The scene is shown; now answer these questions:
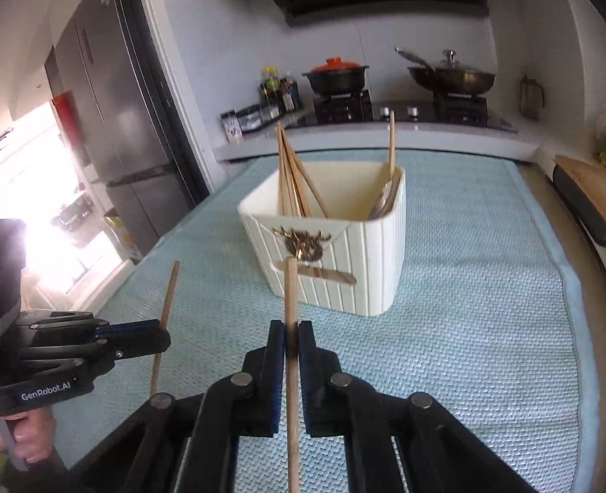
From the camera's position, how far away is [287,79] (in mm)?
1042

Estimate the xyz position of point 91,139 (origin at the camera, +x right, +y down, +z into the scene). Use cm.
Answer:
(-117.9, -62.5, 102.1)

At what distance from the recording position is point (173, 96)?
0.675 meters

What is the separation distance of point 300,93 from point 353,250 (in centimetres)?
119.3

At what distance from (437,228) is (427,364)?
22.5 centimetres

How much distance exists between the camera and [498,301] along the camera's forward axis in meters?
0.240

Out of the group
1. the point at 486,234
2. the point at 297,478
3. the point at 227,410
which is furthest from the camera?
the point at 486,234

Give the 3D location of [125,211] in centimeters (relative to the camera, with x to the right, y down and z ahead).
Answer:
(-106.8, -22.2, 131.2)

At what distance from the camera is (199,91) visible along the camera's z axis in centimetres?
74.8

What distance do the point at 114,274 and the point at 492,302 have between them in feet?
9.495

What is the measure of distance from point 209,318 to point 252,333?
7.2cm

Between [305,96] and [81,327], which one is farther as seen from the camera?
[305,96]

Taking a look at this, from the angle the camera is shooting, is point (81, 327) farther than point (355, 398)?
Yes

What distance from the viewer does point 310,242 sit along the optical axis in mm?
232

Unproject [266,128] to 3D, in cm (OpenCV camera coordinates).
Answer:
(-13.2, -44.2, 90.5)

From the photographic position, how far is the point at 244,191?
0.620 meters

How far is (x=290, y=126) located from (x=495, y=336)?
32.42 inches

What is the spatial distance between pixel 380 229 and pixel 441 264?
164mm

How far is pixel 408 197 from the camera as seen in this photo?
1.468 feet

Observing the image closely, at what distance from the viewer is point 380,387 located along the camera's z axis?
210mm

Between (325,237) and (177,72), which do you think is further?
(177,72)

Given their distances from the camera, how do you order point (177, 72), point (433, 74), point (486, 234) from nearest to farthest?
point (486, 234) < point (433, 74) < point (177, 72)

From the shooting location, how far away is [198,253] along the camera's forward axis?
45.0cm
